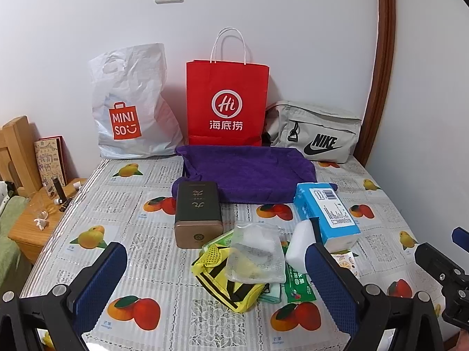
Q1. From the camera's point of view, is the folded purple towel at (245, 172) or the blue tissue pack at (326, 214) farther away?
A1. The folded purple towel is further away.

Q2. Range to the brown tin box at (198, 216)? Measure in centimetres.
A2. 35.2 centimetres from the camera.

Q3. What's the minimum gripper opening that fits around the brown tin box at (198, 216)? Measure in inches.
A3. 3.1 inches, roughly.

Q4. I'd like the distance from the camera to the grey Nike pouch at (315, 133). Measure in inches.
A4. Somewhere near 23.8 inches.

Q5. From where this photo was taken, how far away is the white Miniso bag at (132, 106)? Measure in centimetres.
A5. About 48.0 centimetres.

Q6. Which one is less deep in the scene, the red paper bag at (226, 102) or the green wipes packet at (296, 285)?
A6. Looks like the green wipes packet.

